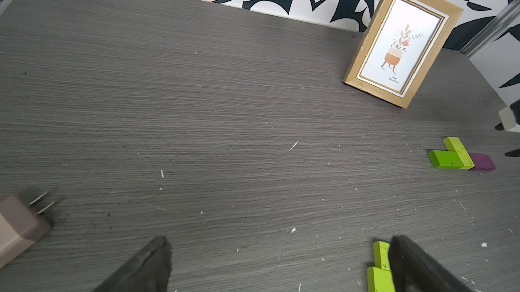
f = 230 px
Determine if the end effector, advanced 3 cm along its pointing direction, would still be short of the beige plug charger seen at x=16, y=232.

yes

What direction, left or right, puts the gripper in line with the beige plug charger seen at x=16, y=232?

left

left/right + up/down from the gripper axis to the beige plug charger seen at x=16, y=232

left: 22.2 cm, down: 7.9 cm

